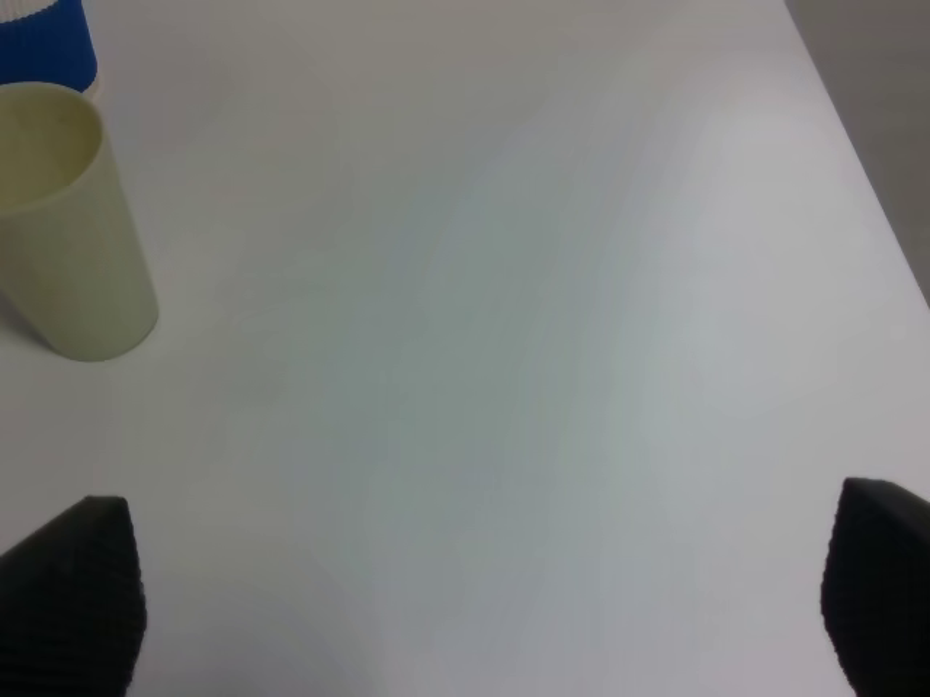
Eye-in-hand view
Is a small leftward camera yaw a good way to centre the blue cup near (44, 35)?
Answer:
yes
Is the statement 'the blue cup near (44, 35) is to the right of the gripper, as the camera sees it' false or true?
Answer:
false
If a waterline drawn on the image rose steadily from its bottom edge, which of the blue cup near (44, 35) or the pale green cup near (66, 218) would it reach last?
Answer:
the blue cup
